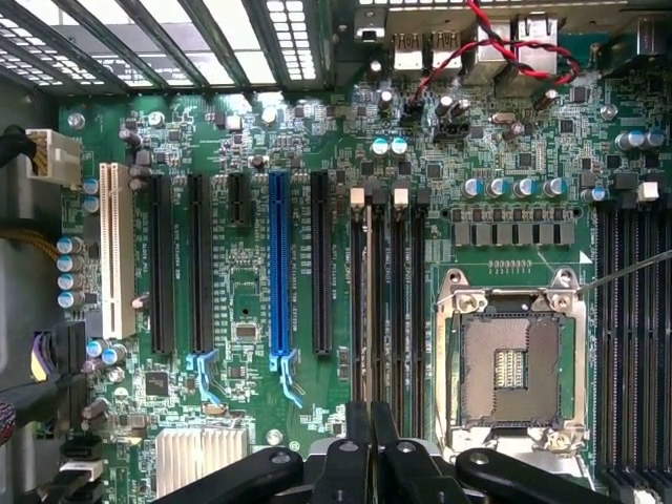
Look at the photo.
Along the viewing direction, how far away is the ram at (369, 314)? about 8.3 inches
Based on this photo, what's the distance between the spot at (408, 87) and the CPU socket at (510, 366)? about 6.0 inches
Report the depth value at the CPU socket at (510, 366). about 8.3 inches
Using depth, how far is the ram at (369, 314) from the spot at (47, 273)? about 6.5 inches
